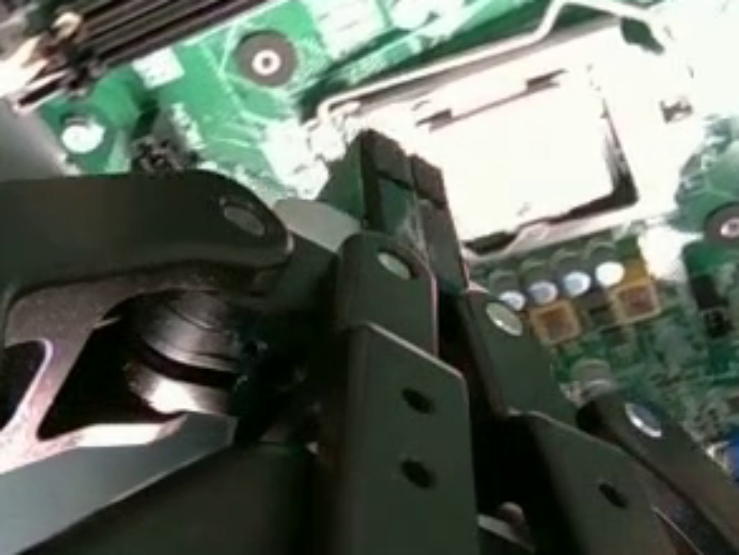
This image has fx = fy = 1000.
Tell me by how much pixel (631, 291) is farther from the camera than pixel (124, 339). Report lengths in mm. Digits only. 110
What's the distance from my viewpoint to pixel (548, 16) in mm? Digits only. 190
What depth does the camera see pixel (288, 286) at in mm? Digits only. 119
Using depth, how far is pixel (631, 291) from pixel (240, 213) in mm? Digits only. 127
